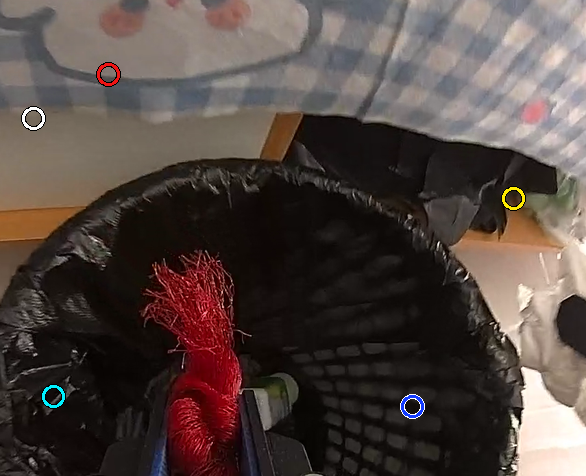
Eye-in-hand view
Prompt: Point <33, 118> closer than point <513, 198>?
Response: yes

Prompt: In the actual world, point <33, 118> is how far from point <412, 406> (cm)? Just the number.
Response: 29.6

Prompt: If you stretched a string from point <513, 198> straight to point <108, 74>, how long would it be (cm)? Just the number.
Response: 43.0

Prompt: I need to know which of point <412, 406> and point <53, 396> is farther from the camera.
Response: point <412, 406>

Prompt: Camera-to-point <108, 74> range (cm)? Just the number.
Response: 14.7

